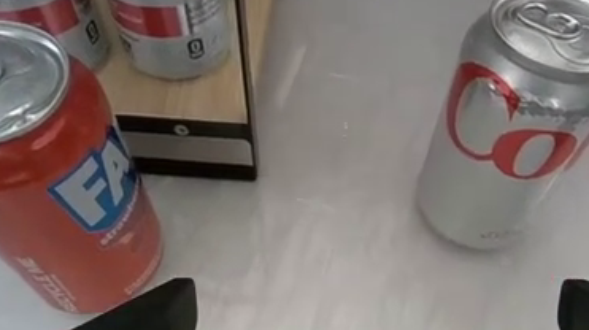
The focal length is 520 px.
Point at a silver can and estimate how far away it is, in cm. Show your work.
Pixel: (523, 119)
Opposite edges: (456, 71), (577, 156)
Size in pixels = sqrt((577 - 456)^2 + (156 - 71)^2) = 148 px
True size: about 6.0 cm
Depth = focal length * true size / size in pixels = 520 * 6.0 / 148 = 21.1 cm
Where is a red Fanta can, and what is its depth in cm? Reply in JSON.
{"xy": [23, 157], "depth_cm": 15.4}
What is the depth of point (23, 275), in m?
0.207
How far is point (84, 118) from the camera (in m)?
0.167
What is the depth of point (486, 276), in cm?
27.1
